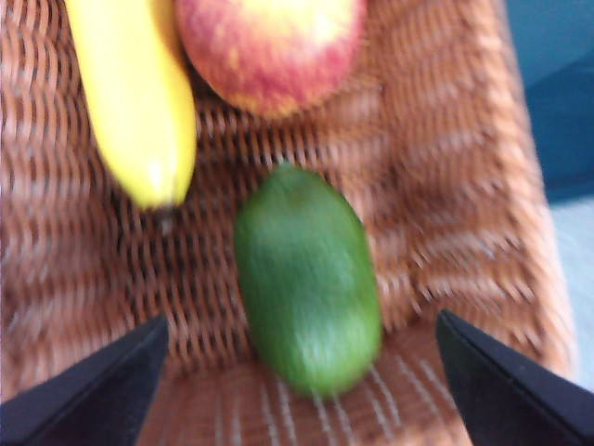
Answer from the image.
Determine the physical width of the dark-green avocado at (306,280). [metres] approx. 0.050 m
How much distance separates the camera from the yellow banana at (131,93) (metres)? approx. 0.153 m
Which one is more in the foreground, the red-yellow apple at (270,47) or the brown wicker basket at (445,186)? the red-yellow apple
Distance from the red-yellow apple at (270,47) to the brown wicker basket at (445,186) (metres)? approx. 0.091 m
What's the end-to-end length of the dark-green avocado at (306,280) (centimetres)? approx. 8.8 cm
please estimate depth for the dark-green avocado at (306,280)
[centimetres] approx. 14.3 cm
